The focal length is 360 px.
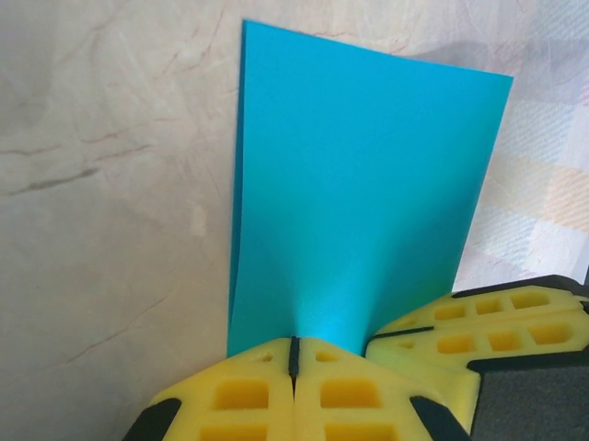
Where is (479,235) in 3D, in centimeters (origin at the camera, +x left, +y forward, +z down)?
(-7.8, 14.8, 0.6)

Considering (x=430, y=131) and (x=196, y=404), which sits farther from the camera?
(x=430, y=131)

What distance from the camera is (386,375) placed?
0.229 feet

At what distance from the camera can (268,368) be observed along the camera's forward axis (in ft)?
0.238

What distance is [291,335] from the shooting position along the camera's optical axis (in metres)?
0.085

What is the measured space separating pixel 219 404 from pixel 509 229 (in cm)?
16.7

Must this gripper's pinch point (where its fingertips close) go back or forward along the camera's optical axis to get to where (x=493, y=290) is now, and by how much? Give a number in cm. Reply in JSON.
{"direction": "forward", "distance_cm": 3.1}

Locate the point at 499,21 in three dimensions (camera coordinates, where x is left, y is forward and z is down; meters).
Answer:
(-0.058, 0.098, -0.055)

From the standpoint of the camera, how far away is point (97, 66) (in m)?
0.040

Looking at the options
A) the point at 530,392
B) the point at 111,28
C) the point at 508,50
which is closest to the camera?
the point at 111,28

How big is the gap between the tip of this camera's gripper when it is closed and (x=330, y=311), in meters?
0.015

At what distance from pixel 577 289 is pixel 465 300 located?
3.2 cm

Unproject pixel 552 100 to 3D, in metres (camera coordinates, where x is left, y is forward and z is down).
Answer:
(-0.113, 0.154, -0.052)

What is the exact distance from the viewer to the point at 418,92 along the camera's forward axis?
0.085 metres

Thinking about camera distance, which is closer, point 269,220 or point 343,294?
point 269,220

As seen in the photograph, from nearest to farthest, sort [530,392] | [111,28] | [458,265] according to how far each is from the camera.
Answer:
[111,28] < [530,392] < [458,265]

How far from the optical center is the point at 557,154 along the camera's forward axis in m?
0.190

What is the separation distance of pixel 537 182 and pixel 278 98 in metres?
0.178

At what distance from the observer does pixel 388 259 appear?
0.105 meters

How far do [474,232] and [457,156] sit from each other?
48mm

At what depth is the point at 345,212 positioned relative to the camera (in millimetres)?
83

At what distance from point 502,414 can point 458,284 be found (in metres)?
0.074

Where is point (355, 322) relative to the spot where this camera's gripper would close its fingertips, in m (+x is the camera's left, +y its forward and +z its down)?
(-0.018, 0.011, -0.006)

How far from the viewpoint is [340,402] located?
0.233 ft

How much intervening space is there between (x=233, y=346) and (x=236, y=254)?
0.069 feet

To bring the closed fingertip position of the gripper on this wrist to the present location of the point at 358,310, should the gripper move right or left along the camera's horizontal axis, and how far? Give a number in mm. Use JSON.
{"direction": "right", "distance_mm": 19}

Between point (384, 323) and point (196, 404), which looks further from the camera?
point (384, 323)
